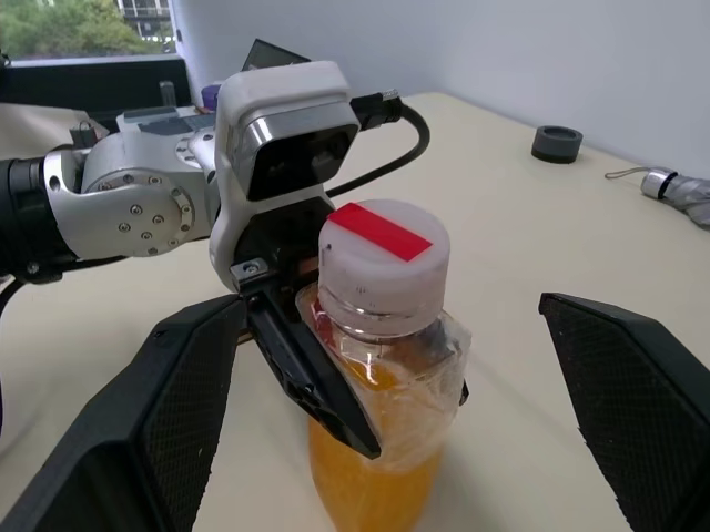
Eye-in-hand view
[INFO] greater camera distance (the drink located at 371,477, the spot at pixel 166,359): drink located at 371,477
